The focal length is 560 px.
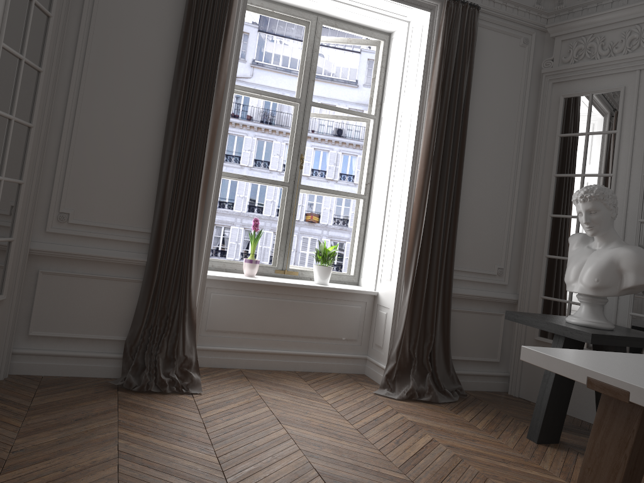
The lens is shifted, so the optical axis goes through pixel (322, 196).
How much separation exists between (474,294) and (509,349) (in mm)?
630

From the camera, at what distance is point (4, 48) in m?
2.83

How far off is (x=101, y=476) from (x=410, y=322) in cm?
255

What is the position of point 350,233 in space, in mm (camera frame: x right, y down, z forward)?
(405, 519, 7875)

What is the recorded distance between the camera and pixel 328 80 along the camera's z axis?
7.92 m

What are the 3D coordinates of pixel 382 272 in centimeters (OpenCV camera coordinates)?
(50, 63, 462)

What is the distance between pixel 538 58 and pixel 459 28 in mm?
909

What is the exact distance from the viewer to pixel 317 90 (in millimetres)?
7888

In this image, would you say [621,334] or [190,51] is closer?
[621,334]

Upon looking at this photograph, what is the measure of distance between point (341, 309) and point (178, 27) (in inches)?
98.5

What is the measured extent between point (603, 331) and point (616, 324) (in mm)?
791

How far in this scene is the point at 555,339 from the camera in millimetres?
3592

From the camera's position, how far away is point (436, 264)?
429 cm

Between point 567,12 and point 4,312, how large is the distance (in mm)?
4777

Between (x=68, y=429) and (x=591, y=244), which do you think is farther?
(x=591, y=244)

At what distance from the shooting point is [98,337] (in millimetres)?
3598

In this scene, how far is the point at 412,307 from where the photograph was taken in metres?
4.28

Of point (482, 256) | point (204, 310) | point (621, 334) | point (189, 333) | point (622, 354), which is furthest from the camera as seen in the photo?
point (482, 256)

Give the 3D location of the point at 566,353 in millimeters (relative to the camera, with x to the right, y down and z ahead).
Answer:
(1027, 657, 2331)

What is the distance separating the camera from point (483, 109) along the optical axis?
15.3 feet

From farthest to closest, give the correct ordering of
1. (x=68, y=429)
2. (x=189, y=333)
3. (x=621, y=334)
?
(x=189, y=333) > (x=621, y=334) > (x=68, y=429)

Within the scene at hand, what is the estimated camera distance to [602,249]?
3596 millimetres

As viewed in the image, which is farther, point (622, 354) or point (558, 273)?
point (558, 273)
